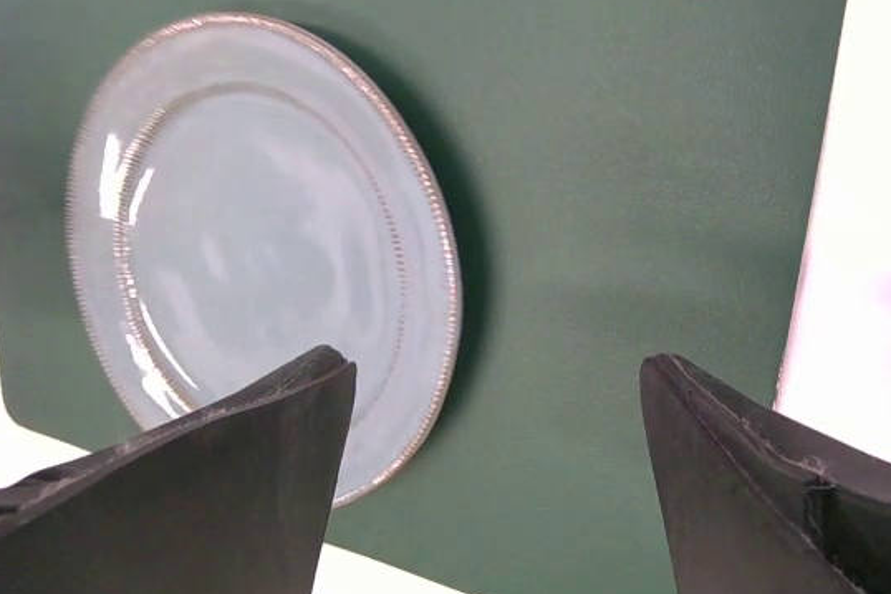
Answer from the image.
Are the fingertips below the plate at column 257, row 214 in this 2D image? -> Yes.
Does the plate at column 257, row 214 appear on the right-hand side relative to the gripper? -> no
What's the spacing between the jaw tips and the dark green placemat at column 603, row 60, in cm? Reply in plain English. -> My estimate: 12.8 centimetres.
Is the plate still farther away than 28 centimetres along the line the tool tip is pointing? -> no
